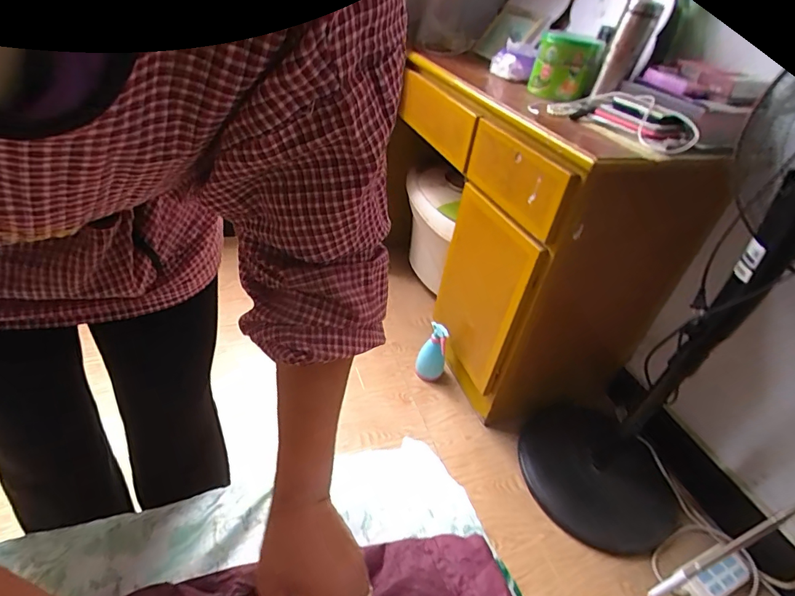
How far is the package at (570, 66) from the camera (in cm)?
102.2
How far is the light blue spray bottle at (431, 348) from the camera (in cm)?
124.7
